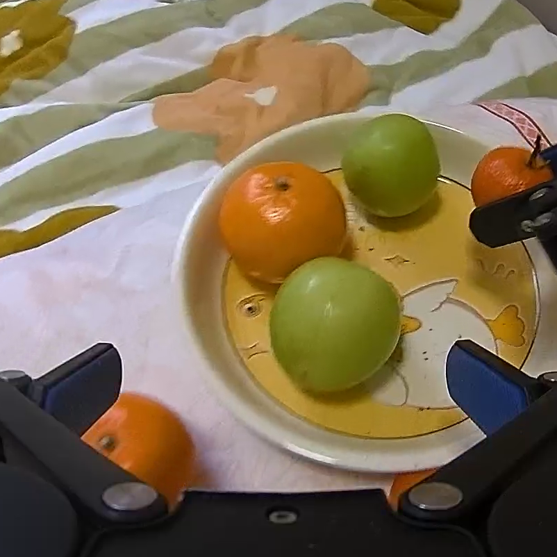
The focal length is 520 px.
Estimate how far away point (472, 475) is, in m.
0.07
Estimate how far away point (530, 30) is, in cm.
61.6
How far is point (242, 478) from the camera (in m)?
0.20
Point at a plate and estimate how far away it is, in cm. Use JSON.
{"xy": [505, 298], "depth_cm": 24.0}
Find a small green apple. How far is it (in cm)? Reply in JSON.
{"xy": [335, 314], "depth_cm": 19.5}
